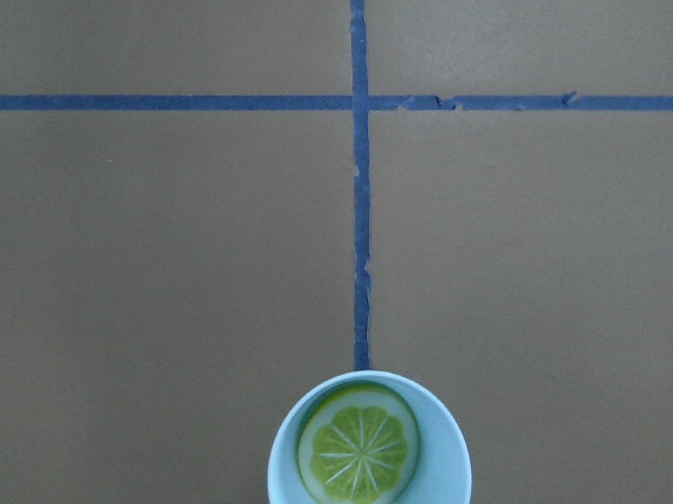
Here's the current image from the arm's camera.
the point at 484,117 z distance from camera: 29.9 centimetres.
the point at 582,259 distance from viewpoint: 28.5 centimetres.
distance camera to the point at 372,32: 30.8 centimetres.
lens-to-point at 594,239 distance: 28.7 centimetres.
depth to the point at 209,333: 27.4 centimetres.
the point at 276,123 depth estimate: 29.6 centimetres.
